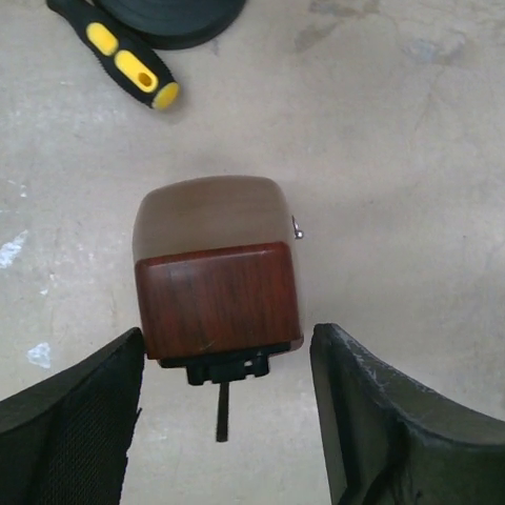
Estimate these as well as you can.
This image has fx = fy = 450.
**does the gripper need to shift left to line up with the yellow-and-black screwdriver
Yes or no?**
Yes

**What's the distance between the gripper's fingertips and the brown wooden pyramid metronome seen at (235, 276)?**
2 inches from the fingertips.

